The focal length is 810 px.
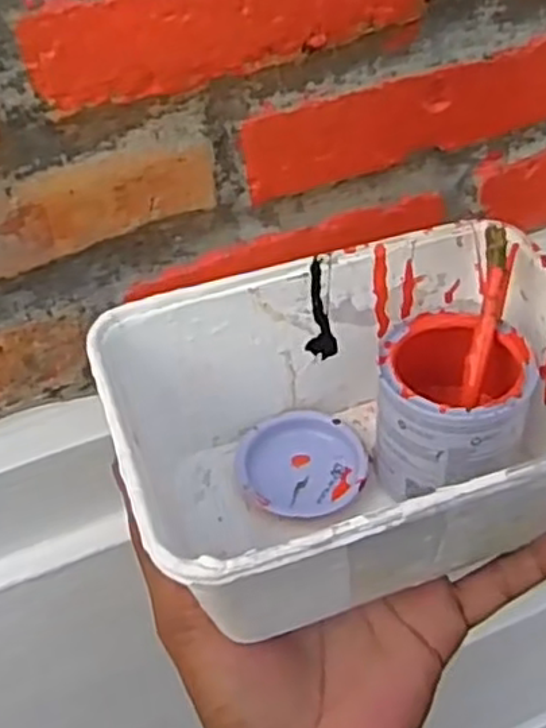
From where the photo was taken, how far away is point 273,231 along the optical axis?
0.378 metres

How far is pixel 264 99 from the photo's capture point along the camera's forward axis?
33.9 centimetres

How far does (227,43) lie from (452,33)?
104 mm

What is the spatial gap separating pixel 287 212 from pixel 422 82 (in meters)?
0.080

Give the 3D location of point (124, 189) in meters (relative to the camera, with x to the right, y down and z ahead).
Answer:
(-0.060, -0.071, 0.337)

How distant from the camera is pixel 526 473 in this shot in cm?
23.8

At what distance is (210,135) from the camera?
0.340 metres

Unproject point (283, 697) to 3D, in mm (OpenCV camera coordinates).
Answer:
(4, 119, 285)

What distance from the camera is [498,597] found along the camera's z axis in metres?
0.306

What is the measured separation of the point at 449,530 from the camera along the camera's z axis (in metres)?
0.263

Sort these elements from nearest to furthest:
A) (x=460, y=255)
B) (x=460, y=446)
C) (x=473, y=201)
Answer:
1. (x=460, y=446)
2. (x=460, y=255)
3. (x=473, y=201)

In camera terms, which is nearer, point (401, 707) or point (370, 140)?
point (401, 707)

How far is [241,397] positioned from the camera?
0.336m

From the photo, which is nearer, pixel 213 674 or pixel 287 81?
pixel 213 674

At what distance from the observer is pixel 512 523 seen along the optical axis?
283mm

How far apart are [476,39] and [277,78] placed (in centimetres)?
9.2

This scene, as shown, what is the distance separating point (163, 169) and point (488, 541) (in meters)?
0.194

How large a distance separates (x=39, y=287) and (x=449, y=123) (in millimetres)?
197

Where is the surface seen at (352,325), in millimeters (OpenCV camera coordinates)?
(33, -16, 335)

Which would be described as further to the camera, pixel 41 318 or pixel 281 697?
pixel 41 318

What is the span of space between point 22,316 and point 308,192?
13.8cm

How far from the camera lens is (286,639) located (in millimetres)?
294

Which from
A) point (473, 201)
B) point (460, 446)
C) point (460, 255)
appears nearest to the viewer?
point (460, 446)
